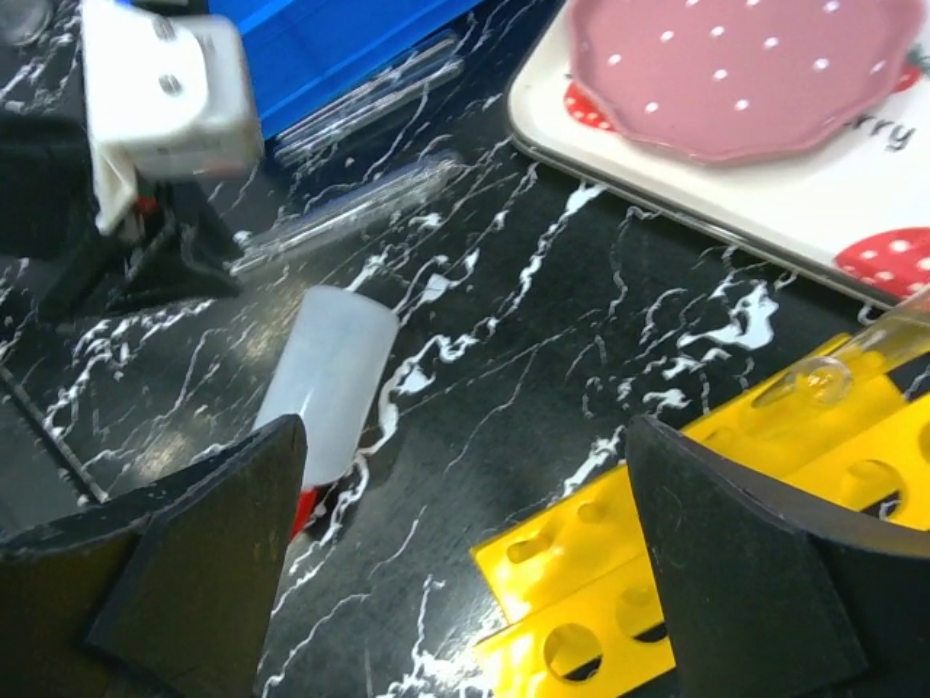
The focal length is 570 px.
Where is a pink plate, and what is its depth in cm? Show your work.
Pixel: (718, 80)
Opposite edges: (577, 81), (895, 81)
Span in pixels = 895 - 577 = 318 px
Real span ≈ 17.3 cm
Distance from the camera = focal length · real span / span in pixels = 570 · 17.3 / 318 = 31.0 cm
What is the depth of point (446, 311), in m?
0.362
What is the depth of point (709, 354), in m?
0.319
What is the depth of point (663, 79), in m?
0.352
